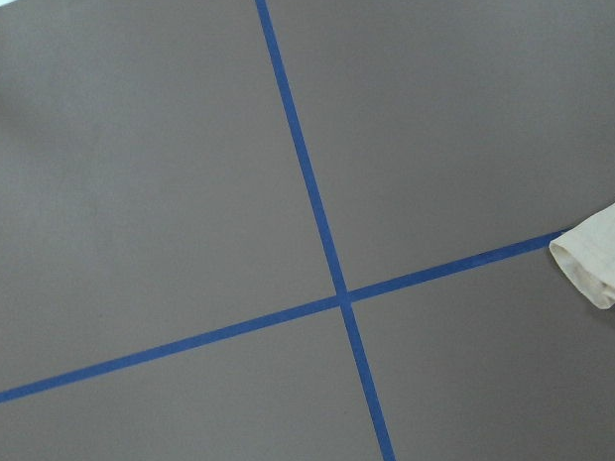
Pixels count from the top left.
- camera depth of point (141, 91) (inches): 18.2
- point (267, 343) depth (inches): 16.2
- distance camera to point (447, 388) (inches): 15.3
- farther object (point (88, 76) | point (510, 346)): point (88, 76)
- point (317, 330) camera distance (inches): 16.1
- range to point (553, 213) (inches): 15.5
